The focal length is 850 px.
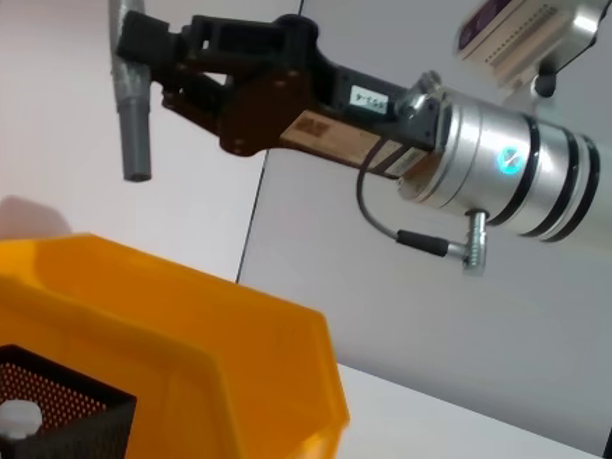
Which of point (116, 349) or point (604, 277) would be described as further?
point (604, 277)

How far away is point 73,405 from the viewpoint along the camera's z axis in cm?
37.3

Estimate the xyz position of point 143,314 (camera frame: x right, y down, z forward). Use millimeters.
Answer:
(-106, 56, 566)

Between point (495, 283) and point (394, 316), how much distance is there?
0.106m

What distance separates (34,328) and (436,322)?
463 mm

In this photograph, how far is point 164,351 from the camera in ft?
1.357

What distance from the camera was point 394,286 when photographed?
84.0cm

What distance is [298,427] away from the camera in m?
0.520

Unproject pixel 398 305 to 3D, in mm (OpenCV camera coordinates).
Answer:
(92, 76, 839)

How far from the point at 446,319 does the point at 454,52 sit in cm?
25.5

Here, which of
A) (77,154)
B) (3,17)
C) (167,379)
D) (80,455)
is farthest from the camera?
(77,154)

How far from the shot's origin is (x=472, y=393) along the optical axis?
0.819m

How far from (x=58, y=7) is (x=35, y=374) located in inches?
10.35

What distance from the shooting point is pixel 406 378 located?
0.842m

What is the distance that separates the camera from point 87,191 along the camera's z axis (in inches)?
24.60

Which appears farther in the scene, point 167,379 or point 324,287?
point 324,287

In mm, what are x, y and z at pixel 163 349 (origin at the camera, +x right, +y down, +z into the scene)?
(-69, 58, 413)

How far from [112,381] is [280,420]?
131mm

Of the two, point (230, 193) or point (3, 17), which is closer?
point (3, 17)

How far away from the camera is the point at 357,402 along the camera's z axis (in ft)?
2.426

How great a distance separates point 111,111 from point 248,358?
0.213 meters

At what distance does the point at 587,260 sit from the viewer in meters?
0.771

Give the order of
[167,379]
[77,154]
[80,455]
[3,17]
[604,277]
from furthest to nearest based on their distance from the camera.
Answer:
[604,277] > [77,154] > [3,17] > [167,379] > [80,455]
